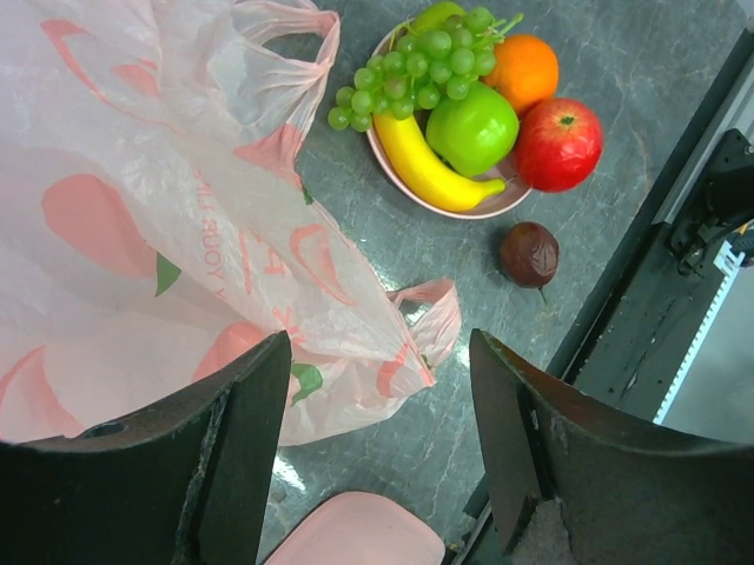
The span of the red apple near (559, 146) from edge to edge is 0.07 m.
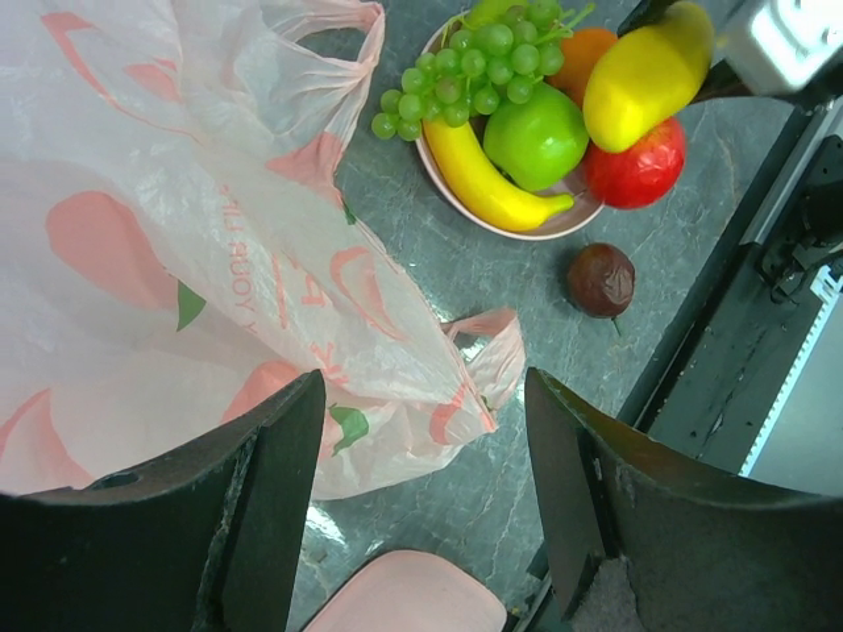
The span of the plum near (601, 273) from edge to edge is 0.05 m.
